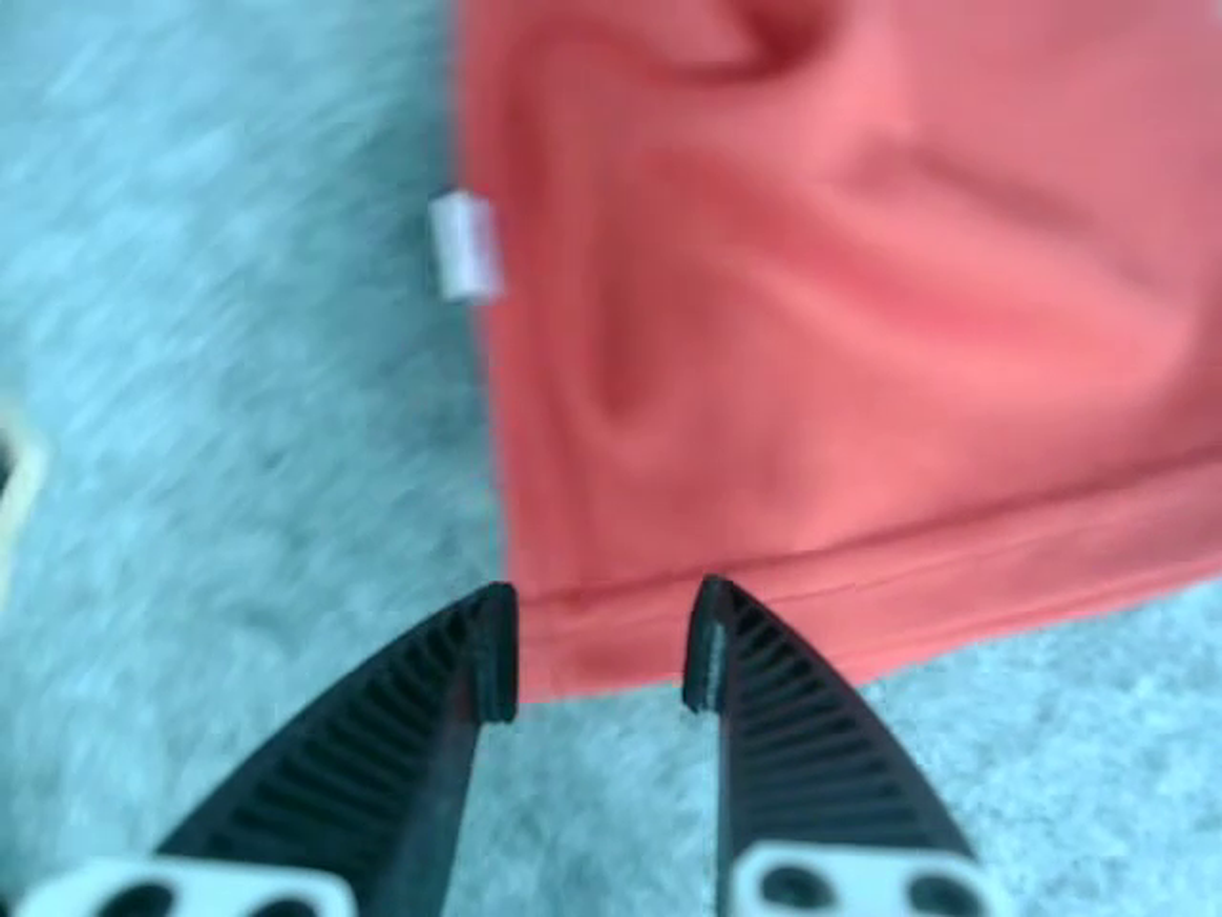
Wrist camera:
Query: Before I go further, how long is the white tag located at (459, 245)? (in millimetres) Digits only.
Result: 20
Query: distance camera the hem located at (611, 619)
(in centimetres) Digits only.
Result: 14.7
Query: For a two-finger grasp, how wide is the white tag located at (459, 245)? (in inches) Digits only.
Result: 0.4
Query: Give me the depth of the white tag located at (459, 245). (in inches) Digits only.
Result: 5.9
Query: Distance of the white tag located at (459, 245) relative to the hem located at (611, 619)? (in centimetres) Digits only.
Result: 7.0
